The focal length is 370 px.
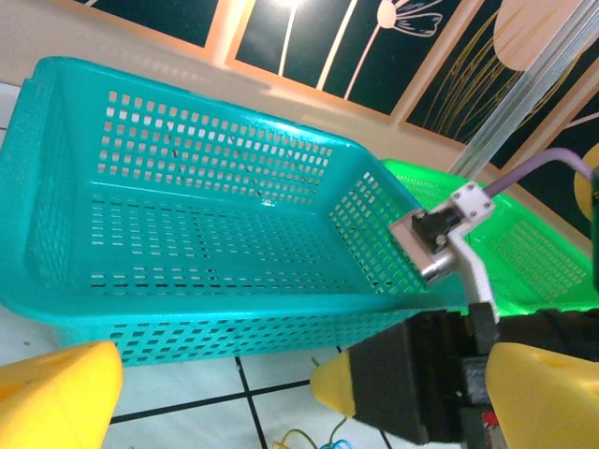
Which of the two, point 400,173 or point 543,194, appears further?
point 543,194

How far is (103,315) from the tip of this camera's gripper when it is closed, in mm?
93

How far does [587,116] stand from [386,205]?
1.728 feet

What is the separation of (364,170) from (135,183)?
10.24 inches

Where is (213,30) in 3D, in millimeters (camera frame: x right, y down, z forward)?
(-106, -248, 463)

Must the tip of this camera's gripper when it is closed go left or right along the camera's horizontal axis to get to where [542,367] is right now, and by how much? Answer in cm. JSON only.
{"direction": "right", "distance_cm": 5.0}

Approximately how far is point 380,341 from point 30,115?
0.242 m

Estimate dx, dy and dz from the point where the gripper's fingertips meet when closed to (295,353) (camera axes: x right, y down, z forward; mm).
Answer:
(-3, 71, 215)

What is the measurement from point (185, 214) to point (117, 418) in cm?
20.7

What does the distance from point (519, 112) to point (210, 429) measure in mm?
812

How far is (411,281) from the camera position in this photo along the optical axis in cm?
37.2

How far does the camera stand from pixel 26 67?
1.356 ft

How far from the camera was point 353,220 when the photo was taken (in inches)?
17.63

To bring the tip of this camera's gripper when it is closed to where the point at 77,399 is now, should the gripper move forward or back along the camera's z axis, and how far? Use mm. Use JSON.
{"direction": "back", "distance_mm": 17}

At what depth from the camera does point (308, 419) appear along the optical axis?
0.879ft

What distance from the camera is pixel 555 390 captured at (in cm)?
7.1

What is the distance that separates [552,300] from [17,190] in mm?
690

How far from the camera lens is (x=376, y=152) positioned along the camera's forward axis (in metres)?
0.721

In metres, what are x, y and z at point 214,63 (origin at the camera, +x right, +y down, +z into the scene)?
(-0.110, -0.218, 0.491)

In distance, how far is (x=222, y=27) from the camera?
0.465 metres

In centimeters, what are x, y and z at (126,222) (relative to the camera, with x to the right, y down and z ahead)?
(-15.5, -0.4, 33.4)

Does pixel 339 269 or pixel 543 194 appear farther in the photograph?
pixel 543 194

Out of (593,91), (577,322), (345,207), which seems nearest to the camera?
(577,322)

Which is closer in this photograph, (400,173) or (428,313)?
(428,313)

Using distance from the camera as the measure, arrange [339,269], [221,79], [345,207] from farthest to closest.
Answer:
[221,79]
[345,207]
[339,269]

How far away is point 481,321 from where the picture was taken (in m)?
0.163

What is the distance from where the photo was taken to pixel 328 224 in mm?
476
